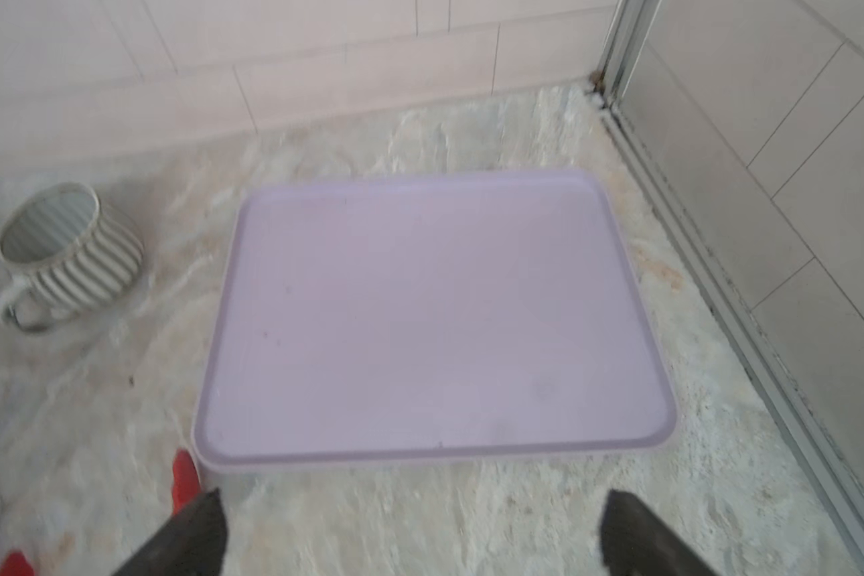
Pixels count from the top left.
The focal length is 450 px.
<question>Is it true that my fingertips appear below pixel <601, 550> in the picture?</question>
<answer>no</answer>
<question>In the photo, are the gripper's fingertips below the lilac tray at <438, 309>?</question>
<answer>yes</answer>
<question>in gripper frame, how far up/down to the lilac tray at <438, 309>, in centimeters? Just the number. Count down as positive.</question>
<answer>13.2</answer>
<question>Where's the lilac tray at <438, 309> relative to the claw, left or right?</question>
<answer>right</answer>
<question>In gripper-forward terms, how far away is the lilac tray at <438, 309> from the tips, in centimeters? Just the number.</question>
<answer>28.5</answer>
